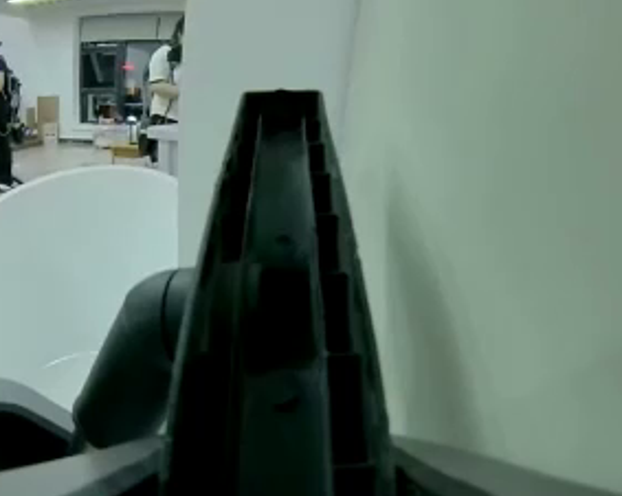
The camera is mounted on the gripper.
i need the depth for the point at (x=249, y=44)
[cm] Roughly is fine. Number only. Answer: 34
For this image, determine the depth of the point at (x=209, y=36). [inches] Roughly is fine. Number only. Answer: 13
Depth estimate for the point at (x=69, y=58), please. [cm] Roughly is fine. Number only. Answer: 491
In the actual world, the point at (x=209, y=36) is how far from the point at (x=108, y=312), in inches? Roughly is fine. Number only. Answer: 36
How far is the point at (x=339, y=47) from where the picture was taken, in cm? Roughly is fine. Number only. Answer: 34
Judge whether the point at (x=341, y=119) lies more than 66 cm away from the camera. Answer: No.
